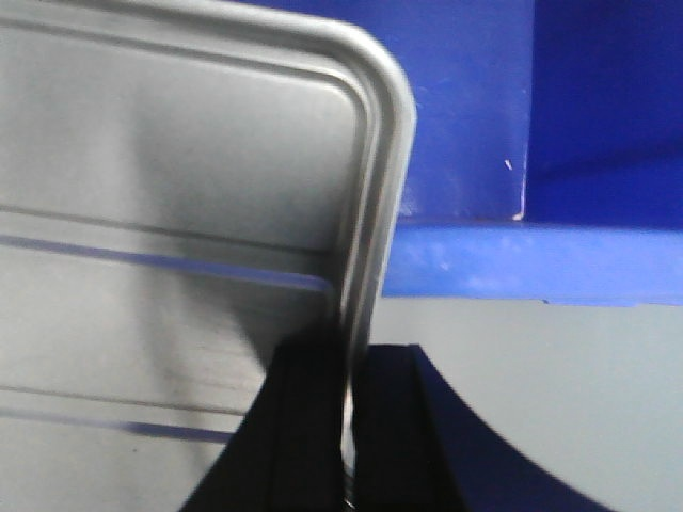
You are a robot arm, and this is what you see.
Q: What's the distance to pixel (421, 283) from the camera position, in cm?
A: 11.5 centimetres
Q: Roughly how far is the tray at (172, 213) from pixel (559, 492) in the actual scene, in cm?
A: 8.7 centimetres
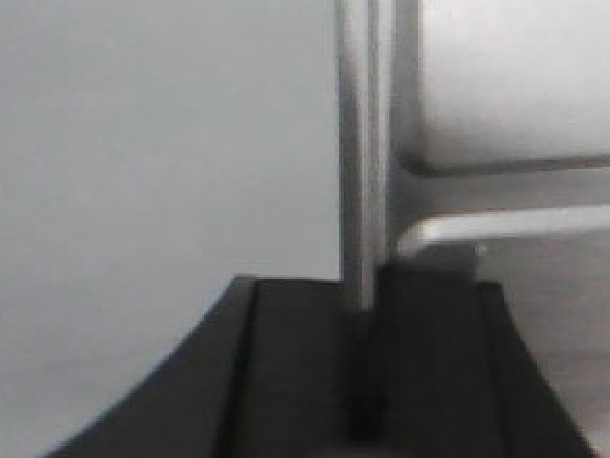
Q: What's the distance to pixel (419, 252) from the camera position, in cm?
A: 12.4 centimetres
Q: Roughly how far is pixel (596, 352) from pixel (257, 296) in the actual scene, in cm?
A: 5.9 centimetres
